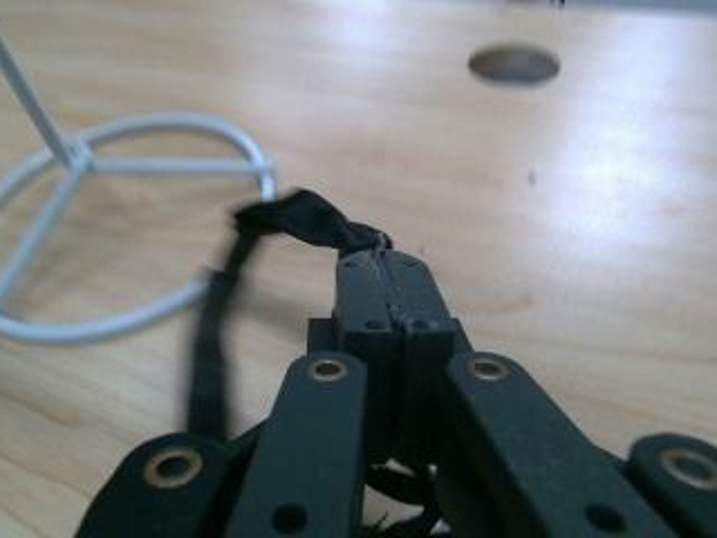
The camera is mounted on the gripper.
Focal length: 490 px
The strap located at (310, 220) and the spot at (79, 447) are 9.6cm apart.
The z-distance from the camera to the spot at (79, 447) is 14.1cm.
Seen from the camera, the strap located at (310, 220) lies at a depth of 14.5cm.
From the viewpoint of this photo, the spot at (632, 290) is 16.9cm away.
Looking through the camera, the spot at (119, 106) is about 27.0cm away.
